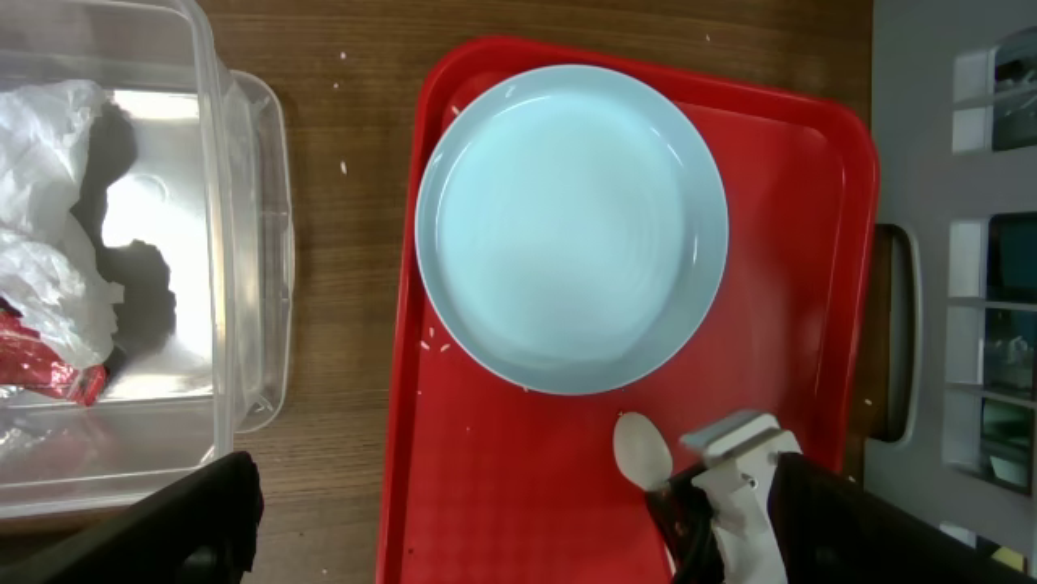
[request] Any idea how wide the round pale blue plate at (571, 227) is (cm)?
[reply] About 18.8 centimeters.
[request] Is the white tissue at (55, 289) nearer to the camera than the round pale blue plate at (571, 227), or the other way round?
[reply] The white tissue.
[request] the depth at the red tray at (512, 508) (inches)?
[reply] About 12.7 inches.
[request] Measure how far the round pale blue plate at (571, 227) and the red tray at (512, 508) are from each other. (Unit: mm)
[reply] About 175 millimeters.
